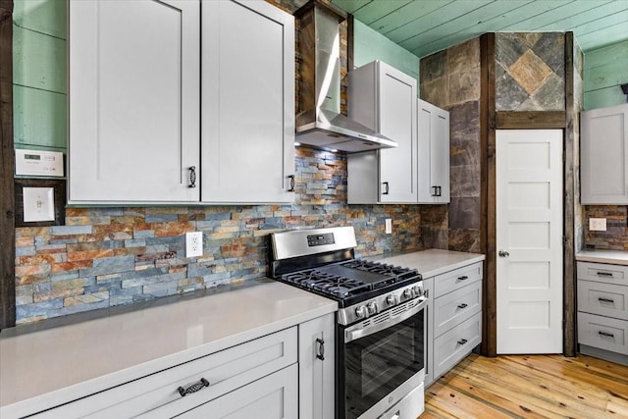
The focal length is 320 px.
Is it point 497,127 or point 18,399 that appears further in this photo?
point 497,127

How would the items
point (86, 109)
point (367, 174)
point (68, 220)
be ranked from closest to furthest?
point (86, 109) → point (68, 220) → point (367, 174)

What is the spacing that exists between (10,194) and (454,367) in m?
3.10

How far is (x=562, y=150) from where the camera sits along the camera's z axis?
2854 mm

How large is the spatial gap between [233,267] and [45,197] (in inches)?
36.4

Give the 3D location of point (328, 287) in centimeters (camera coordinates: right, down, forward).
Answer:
(8, 41, 173)

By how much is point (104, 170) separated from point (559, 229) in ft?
11.2

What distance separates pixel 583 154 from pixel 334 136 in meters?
2.66

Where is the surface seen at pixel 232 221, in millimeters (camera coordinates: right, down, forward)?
(-476, 68, 1882)

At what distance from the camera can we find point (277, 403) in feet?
4.37

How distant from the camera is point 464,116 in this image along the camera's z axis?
3.05m

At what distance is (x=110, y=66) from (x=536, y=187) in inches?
127

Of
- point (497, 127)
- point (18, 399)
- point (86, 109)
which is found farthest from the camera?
point (497, 127)

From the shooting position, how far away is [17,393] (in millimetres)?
803

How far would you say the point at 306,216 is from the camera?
2289 mm

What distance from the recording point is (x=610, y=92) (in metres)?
3.17

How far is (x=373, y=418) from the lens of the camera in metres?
1.71

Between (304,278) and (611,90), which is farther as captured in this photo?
(611,90)

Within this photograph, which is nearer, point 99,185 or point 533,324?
point 99,185

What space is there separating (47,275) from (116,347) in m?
0.52

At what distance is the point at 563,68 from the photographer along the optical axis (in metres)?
2.88

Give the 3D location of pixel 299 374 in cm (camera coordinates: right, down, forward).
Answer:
(-6, 72, 142)

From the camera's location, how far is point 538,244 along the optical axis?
2.89 metres
